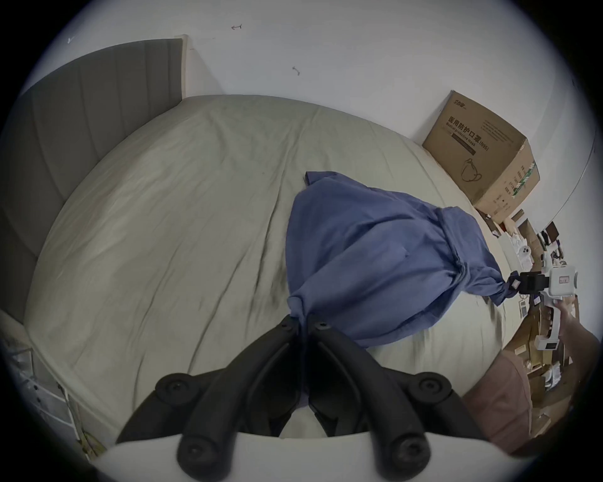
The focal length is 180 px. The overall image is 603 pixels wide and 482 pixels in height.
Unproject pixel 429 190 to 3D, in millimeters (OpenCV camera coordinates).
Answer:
(408, -165, 464)

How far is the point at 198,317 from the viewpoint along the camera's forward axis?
151 millimetres

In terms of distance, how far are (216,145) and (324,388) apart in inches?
17.17

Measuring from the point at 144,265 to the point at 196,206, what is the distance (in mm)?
111

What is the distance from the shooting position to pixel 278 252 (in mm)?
217

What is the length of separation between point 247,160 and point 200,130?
224 mm

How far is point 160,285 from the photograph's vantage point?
156 mm

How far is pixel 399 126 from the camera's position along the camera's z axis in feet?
2.81

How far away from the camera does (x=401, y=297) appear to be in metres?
0.15

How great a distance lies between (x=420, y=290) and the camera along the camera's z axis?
149mm

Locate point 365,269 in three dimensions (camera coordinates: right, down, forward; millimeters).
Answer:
(58, 25, 154)

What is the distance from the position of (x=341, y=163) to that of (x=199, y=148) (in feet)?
1.07

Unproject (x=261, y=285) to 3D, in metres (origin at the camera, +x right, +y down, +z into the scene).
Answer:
(-0.044, 0.048, 0.189)

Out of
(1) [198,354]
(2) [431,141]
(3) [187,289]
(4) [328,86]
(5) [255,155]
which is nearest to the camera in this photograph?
(1) [198,354]

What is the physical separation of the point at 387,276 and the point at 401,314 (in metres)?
0.04

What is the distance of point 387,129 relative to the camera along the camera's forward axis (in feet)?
2.69

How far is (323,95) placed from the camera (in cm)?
72.9

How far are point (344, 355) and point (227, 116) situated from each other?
0.65m

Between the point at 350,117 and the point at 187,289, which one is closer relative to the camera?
the point at 187,289

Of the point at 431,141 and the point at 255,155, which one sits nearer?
the point at 255,155

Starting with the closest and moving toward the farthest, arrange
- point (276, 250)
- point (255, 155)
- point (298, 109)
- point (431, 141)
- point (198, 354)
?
point (198, 354) → point (276, 250) → point (255, 155) → point (298, 109) → point (431, 141)

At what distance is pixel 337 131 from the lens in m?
0.53

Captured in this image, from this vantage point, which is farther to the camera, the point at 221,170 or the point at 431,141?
the point at 431,141
